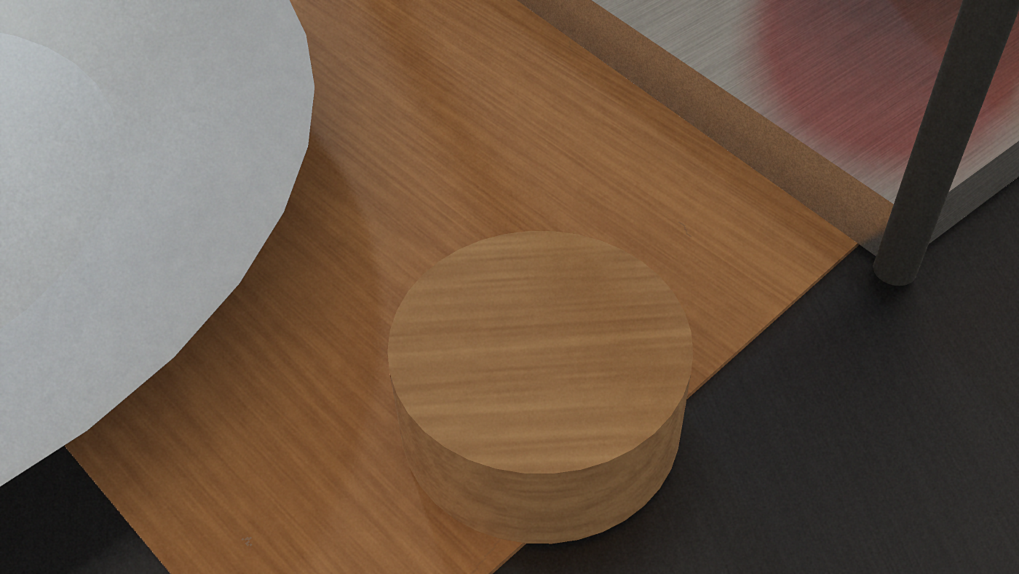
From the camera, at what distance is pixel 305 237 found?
226 mm

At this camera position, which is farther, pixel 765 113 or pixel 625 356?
pixel 765 113

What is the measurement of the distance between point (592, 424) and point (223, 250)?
0.248 feet

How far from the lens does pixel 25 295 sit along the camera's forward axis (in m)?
0.213

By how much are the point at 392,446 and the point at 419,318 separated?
0.082 feet

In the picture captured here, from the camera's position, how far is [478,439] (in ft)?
0.552

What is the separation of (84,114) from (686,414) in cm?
14.8

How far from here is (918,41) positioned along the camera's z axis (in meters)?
0.240

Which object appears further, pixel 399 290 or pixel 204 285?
pixel 399 290

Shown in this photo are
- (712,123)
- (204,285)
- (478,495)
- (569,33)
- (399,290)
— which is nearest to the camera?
(478,495)

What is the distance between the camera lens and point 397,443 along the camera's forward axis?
0.636ft

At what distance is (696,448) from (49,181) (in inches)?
5.66

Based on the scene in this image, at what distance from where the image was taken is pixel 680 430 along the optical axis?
18.5 centimetres

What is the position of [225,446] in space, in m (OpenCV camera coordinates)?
(-0.049, 0.028, 0.194)

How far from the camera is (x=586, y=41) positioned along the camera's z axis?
0.262 metres

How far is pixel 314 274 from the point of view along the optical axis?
0.220 meters

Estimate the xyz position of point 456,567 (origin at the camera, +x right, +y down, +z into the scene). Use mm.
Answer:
(-8, 45, 178)
